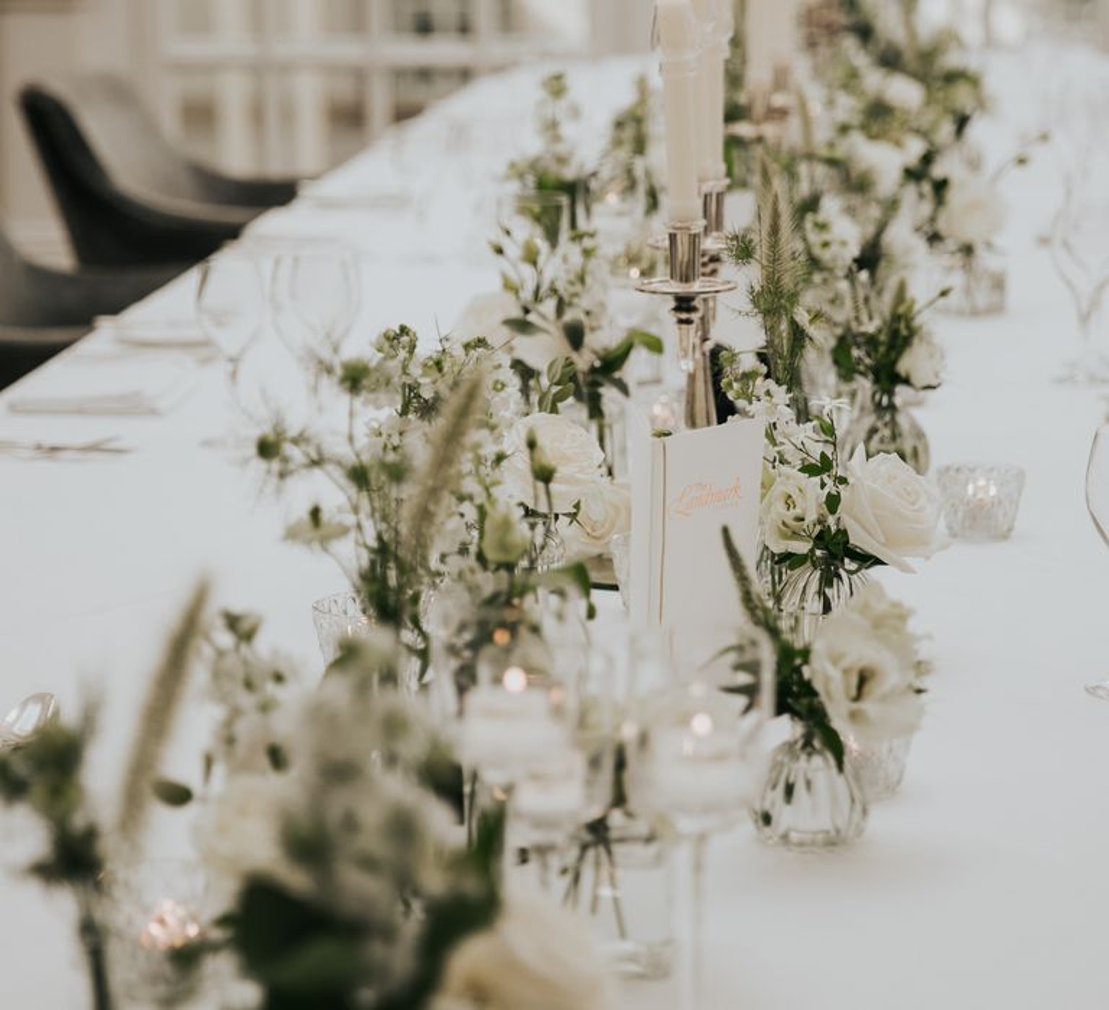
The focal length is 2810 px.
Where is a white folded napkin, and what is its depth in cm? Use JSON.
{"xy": [106, 387], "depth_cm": 317.5}
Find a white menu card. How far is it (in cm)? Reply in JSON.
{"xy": [692, 520], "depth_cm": 208.1}
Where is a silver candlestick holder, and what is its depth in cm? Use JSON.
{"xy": [695, 300], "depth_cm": 227.5}
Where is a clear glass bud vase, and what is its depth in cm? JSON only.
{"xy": [625, 893], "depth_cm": 169.5}
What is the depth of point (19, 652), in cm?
225.4
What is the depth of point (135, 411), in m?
3.049
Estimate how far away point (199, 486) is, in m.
2.730
